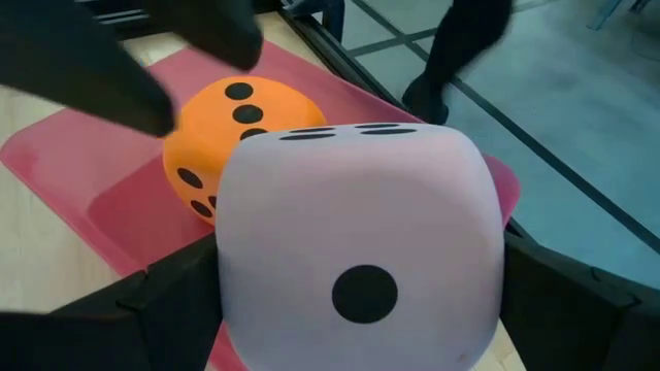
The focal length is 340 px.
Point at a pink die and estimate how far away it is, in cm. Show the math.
Position in the image: (361, 243)
Endpoints: (219, 247), (502, 247)
Size in the image = 502 - 219 = 283 px
Actual size ≈ 7.2 cm
Depth = focal length * actual size / size in the image = 340 * 7.2 / 283 = 8.7 cm
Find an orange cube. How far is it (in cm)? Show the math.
Position in the image: (245, 106)
Endpoints: (173, 186), (286, 86)
Size in the image = sqrt((286 - 173)^2 + (186 - 86)^2) = 151 px
Actual size ≈ 9.3 cm
Depth = focal length * actual size / size in the image = 340 * 9.3 / 151 = 20.9 cm
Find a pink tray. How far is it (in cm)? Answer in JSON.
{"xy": [110, 179], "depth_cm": 25.8}
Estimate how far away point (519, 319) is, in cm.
8.5
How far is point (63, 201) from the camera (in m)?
0.24
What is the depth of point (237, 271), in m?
0.09
